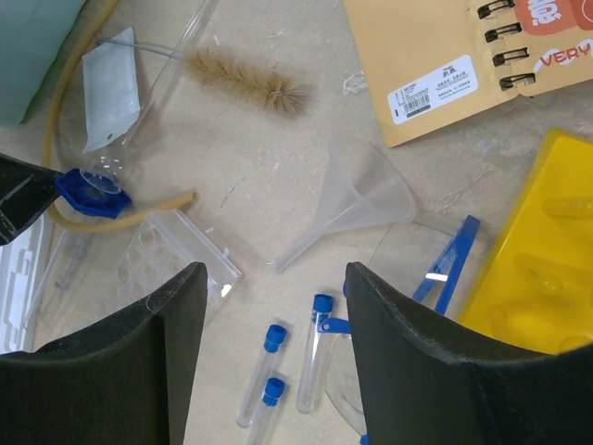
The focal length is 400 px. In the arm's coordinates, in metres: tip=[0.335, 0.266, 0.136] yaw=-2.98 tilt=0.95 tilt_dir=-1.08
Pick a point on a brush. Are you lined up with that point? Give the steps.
Brush: at (268, 88)
Spot straight below the gripper: (355, 250)
Error right in the image ≈ -0.054 m
Error up in the image ≈ 0.107 m
Image right, in the arm's axes = (cos(yaw), sin(yaw)) = (cos(-2.98), sin(-2.98)) = (-0.987, -0.161)
Image up, in the arm's axes = (-sin(yaw), cos(yaw)) = (0.161, -0.987)
Move = error right * image right + error up * image up = -0.054 * (-0.987, -0.161) + 0.107 * (0.161, -0.987) = (0.071, -0.097) m
Goal = tip + move = (0.335, 0.266) + (0.071, -0.097) = (0.406, 0.169) m
Distance to move = sqrt(0.071^2 + (-0.097)^2) = 0.120 m
Lined up (within 0.02 m)? 0.120 >= 0.02, so no
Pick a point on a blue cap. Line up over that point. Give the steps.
Blue cap: at (276, 333)
Spot straight below the gripper: (355, 250)
Error right in the image ≈ -0.053 m
Error up in the image ≈ -0.058 m
Image right, in the arm's axes = (cos(yaw), sin(yaw)) = (cos(-2.98), sin(-2.98)) = (-0.987, -0.161)
Image up, in the arm's axes = (-sin(yaw), cos(yaw)) = (0.161, -0.987)
Move = error right * image right + error up * image up = -0.053 * (-0.987, -0.161) + (-0.058) * (0.161, -0.987) = (0.043, 0.066) m
Goal = tip + move = (0.335, 0.266) + (0.043, 0.066) = (0.378, 0.332) m
Distance to move = sqrt(0.043^2 + 0.066^2) = 0.079 m
Lined up already (within 0.02 m)? 0.079 >= 0.02, so no
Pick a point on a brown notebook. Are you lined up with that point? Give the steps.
Brown notebook: at (459, 55)
Spot straight below the gripper: (355, 250)
Error right in the image ≈ 0.062 m
Error up in the image ≈ 0.106 m
Image right, in the arm's axes = (cos(yaw), sin(yaw)) = (cos(-2.98), sin(-2.98)) = (-0.987, -0.161)
Image up, in the arm's axes = (-sin(yaw), cos(yaw)) = (0.161, -0.987)
Move = error right * image right + error up * image up = 0.062 * (-0.987, -0.161) + 0.106 * (0.161, -0.987) = (-0.044, -0.115) m
Goal = tip + move = (0.335, 0.266) + (-0.044, -0.115) = (0.291, 0.151) m
Distance to move = sqrt((-0.044)^2 + (-0.115)^2) = 0.123 m
Lined up (within 0.02 m)? 0.123 >= 0.02, so no
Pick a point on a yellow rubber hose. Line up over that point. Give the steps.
Yellow rubber hose: at (134, 220)
Spot straight below the gripper: (355, 250)
Error right in the image ≈ -0.166 m
Error up in the image ≈ 0.021 m
Image right, in the arm's axes = (cos(yaw), sin(yaw)) = (cos(-2.98), sin(-2.98)) = (-0.987, -0.161)
Image up, in the arm's axes = (-sin(yaw), cos(yaw)) = (0.161, -0.987)
Move = error right * image right + error up * image up = -0.166 * (-0.987, -0.161) + 0.021 * (0.161, -0.987) = (0.167, 0.006) m
Goal = tip + move = (0.335, 0.266) + (0.167, 0.006) = (0.502, 0.272) m
Distance to move = sqrt(0.167^2 + 0.006^2) = 0.167 m
Lined up already (within 0.02 m)? 0.167 >= 0.02, so no
